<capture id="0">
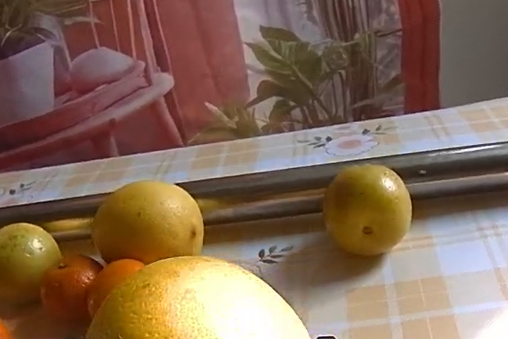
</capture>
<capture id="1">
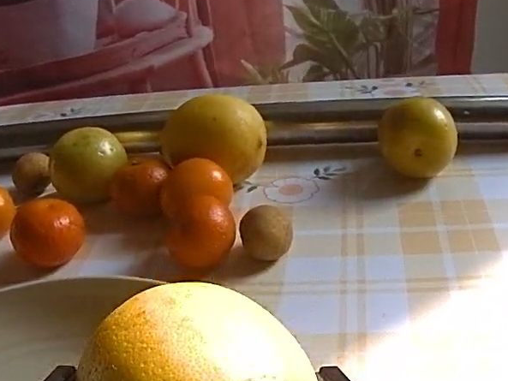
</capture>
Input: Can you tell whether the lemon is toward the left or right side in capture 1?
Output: Right
